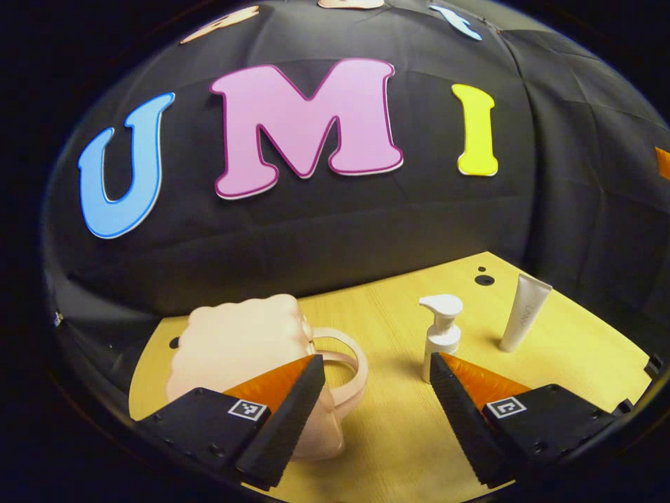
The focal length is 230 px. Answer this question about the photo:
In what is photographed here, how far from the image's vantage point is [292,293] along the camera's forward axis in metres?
0.534

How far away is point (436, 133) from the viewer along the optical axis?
39.2 centimetres

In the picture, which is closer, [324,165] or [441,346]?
[441,346]

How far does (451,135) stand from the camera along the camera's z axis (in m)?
0.398

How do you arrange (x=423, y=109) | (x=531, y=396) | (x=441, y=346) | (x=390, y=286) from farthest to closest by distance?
(x=390, y=286)
(x=423, y=109)
(x=441, y=346)
(x=531, y=396)

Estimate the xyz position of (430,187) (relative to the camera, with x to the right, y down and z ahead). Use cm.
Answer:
(20.6, -16.5, 45.4)

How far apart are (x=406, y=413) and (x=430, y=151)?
556 millimetres

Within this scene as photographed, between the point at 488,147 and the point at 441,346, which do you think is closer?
the point at 441,346

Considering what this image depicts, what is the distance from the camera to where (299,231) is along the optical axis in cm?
44.5

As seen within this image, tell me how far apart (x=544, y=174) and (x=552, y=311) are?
55.6 cm

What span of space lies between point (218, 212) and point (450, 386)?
440mm

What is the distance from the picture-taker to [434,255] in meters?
0.555

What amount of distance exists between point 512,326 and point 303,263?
43.1 cm

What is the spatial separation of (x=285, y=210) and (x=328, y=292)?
25.7 cm

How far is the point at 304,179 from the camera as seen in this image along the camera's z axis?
1.287ft

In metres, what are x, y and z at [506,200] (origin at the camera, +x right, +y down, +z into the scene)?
(0.492, -0.177, 0.508)

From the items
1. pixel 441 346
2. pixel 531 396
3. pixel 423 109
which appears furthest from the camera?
pixel 423 109

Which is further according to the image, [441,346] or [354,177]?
[354,177]

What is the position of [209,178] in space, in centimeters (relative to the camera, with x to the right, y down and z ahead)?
(-23.8, -14.8, 34.8)

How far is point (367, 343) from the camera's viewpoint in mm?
396

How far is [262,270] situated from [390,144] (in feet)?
1.295

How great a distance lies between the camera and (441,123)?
38.1 cm

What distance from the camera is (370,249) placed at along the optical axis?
1.659ft
